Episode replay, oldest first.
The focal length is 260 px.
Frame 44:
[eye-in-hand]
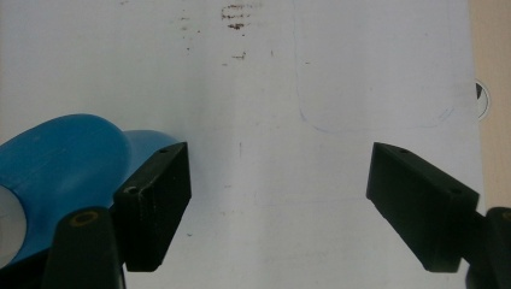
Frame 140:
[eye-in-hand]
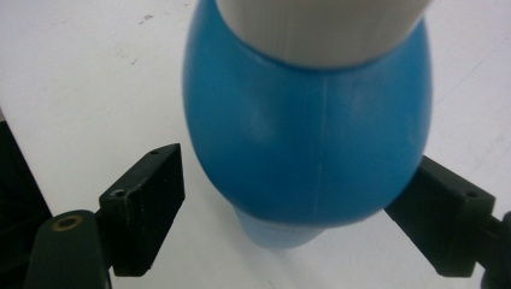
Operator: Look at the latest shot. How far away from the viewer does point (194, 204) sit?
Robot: 20.3 cm
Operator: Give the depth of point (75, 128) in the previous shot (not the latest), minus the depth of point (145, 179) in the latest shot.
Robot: 3.9 cm
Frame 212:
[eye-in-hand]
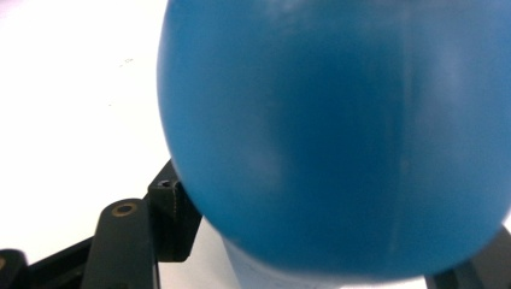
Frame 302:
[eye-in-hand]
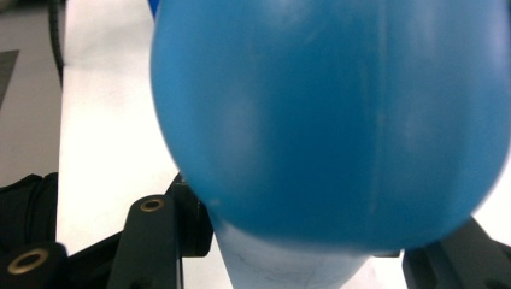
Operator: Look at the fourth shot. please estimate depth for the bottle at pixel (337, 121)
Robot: 4.6 cm
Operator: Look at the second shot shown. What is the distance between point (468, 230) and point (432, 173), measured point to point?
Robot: 1.7 cm
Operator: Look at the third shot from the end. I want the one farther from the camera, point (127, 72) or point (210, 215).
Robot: point (127, 72)
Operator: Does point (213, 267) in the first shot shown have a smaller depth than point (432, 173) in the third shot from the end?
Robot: no
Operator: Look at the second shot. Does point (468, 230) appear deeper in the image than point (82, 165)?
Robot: no
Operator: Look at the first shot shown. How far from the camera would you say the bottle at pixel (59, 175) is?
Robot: 10.0 cm
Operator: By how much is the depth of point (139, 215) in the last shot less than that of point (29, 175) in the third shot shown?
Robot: 13.0 cm
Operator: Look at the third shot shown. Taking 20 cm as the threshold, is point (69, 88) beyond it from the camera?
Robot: yes
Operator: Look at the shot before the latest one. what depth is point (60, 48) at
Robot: 28.3 cm
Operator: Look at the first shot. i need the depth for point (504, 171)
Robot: 30.7 cm
